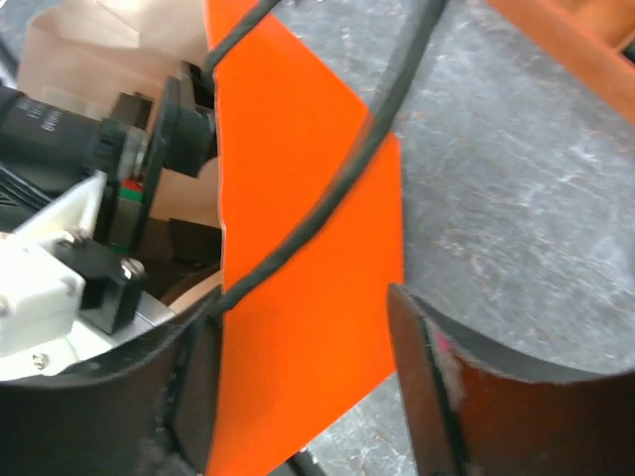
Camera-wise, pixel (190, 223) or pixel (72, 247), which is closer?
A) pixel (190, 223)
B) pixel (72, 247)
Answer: B) pixel (72, 247)
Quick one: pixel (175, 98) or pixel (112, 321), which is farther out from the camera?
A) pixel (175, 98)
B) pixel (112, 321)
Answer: A) pixel (175, 98)
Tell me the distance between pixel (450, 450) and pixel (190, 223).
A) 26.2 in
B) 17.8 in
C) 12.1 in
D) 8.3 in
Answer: D) 8.3 in
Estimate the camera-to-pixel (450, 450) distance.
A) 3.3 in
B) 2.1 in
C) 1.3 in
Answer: A) 3.3 in
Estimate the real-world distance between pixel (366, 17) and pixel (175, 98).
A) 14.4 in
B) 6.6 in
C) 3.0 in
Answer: A) 14.4 in
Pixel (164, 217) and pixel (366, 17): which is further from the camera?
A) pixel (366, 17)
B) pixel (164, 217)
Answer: A) pixel (366, 17)
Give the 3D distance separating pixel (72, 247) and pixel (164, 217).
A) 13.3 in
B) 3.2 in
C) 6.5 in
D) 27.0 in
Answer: C) 6.5 in
